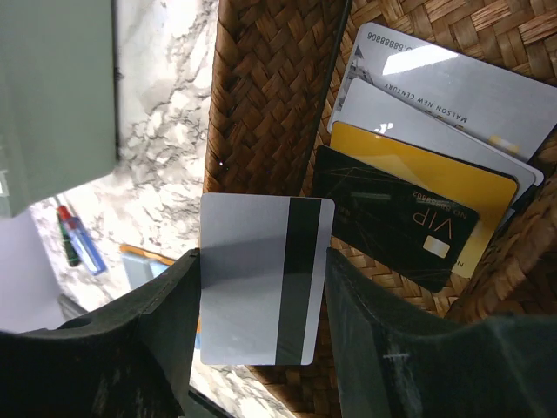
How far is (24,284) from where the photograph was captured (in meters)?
0.77

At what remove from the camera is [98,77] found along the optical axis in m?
0.30

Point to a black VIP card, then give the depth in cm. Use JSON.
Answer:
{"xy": [392, 218], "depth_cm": 17.3}

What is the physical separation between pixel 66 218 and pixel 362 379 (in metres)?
0.55

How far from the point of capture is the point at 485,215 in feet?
0.47

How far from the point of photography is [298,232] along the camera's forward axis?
14.2cm

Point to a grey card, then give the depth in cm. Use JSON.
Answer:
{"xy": [251, 287], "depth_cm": 14.9}

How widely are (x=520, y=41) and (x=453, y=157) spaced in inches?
1.81

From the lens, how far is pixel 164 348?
91mm

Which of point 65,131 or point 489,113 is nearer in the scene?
point 489,113

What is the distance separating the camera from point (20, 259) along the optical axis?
2.484ft

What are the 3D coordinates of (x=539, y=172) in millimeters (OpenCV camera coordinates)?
(96, -14, 125)

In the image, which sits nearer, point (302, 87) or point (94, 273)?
point (302, 87)

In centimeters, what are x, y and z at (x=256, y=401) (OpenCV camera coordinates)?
(-2.5, 19.3, 34.5)

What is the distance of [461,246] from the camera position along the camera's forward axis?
15.5 centimetres

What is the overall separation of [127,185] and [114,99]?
92 mm

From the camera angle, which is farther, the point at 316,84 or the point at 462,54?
the point at 316,84

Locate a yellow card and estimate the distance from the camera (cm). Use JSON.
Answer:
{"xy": [419, 170], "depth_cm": 15.4}

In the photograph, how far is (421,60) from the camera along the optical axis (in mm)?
142

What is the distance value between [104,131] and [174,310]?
0.29 meters
